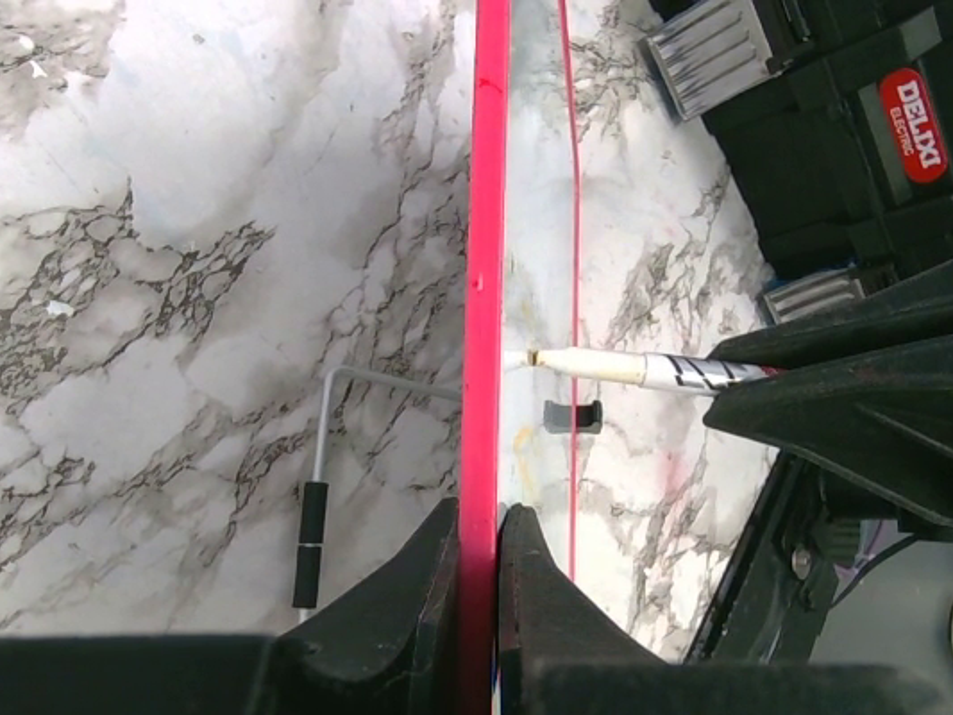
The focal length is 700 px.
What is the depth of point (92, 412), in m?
0.25
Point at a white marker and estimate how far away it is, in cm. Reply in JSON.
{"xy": [649, 370], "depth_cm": 18.6}
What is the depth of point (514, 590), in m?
0.10
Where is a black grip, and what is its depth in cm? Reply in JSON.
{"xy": [315, 492], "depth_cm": 30.3}
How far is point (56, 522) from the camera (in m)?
0.24
